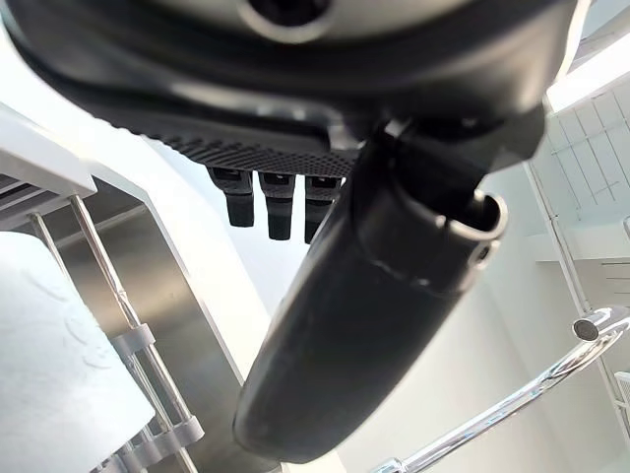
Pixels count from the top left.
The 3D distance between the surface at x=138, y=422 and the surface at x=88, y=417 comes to 2.9 centimeters.
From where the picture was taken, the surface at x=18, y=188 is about 21.0 centimeters away.
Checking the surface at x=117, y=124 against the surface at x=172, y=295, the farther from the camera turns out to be the surface at x=172, y=295.
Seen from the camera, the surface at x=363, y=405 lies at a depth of 7.2 centimeters.
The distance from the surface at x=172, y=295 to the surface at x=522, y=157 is 39.4 centimeters.
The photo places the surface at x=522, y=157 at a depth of 5.5 centimeters.
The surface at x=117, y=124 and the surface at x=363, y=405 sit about 8.0 centimeters from each other.
